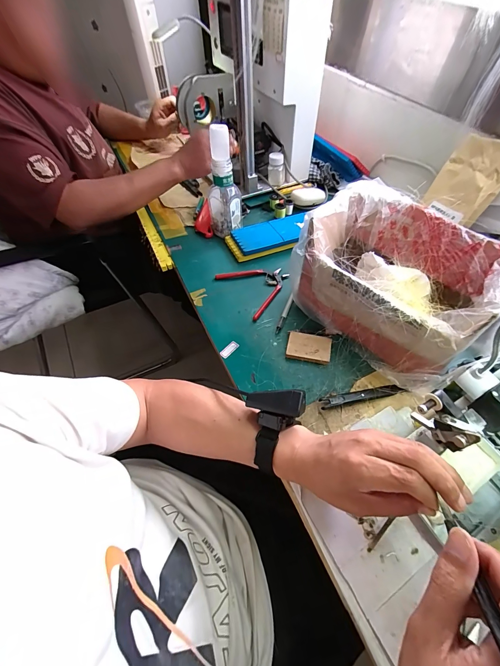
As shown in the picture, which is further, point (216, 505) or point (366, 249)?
point (366, 249)

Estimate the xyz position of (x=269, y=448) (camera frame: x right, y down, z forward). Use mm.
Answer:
(26, 136, 326)

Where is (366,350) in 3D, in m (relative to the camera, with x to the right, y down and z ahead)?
(0.187, 0.030, 0.432)

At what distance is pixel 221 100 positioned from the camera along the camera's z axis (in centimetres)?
72.9

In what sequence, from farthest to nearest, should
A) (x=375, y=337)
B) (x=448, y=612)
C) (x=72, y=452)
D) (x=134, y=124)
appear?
(x=134, y=124)
(x=375, y=337)
(x=72, y=452)
(x=448, y=612)

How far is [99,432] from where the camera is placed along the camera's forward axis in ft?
1.053

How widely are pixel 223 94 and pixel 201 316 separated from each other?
1.854ft

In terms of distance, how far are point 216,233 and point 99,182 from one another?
0.236 metres

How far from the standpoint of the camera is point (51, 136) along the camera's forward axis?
2.058 ft

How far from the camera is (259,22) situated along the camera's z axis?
0.567 m

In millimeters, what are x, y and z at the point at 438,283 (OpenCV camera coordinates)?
(304, -77, 431)

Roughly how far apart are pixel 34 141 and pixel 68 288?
0.323 metres

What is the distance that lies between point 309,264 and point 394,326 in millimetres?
159

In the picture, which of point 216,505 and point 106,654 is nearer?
point 106,654

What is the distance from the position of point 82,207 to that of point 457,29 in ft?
2.786

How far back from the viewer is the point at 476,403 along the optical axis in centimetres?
32.5

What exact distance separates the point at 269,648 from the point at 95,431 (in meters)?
0.355

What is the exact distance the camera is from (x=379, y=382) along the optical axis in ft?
1.431

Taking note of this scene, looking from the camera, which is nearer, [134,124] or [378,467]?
[378,467]

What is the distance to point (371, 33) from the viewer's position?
30.76 inches

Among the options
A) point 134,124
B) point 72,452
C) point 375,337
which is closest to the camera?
point 72,452

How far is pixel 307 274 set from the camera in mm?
461

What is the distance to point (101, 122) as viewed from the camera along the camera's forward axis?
2.897 feet
